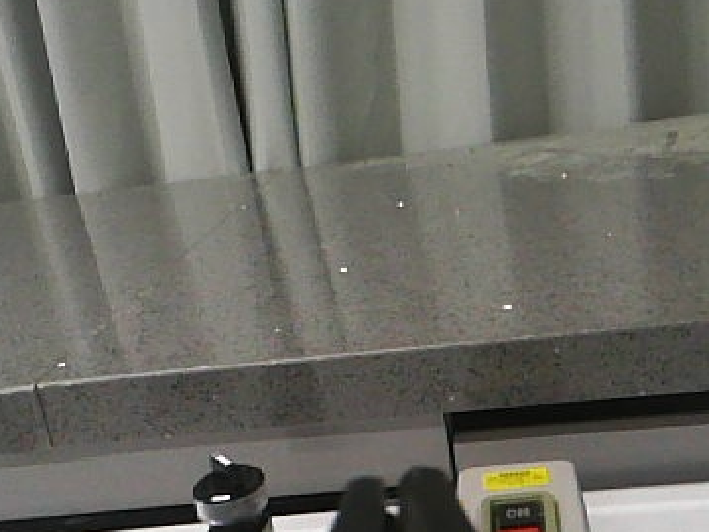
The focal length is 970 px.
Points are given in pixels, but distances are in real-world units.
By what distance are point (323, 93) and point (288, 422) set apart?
0.654 metres

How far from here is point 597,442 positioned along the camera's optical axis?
52.0 cm

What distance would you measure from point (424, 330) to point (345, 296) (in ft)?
0.318

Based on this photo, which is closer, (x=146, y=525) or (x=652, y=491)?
(x=652, y=491)

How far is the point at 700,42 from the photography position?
3.521ft

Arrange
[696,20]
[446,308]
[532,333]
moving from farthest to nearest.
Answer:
[696,20] → [446,308] → [532,333]

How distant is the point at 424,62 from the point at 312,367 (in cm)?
68.6

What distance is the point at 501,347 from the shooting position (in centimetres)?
49.8

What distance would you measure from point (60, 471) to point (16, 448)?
0.094 feet

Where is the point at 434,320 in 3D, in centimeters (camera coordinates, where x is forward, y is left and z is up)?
(54.6, -4.5, -3.1)

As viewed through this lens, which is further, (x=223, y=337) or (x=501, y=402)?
(x=223, y=337)

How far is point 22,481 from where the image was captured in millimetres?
572

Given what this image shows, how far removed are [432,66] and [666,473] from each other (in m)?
0.702

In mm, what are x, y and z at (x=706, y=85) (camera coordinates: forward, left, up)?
(1083, -395, 202)

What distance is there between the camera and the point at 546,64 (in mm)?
1129

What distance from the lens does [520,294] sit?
1.850ft

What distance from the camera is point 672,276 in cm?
55.2

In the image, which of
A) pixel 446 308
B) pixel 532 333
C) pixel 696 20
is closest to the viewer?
pixel 532 333

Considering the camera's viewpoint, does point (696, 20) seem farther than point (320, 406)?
Yes

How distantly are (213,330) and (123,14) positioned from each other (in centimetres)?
66.8

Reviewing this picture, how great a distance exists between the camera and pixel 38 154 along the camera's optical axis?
46.61 inches

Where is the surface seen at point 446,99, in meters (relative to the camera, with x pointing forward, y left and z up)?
(1.128, -0.107, 0.193)

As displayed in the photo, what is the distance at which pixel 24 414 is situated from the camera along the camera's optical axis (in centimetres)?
54.7
